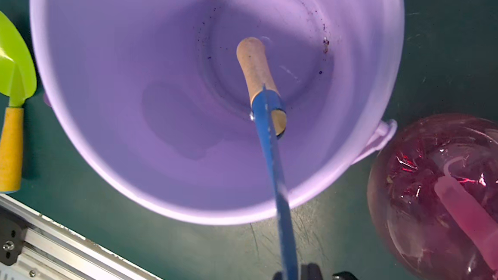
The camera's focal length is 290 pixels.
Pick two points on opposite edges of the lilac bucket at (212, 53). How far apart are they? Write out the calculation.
Physical span: about 20.8 cm
Endpoints: (35, 53), (400, 53)
Apparent span = 400 - 35 = 365 px
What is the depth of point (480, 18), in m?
0.297
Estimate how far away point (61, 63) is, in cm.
17.6
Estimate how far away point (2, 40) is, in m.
0.359
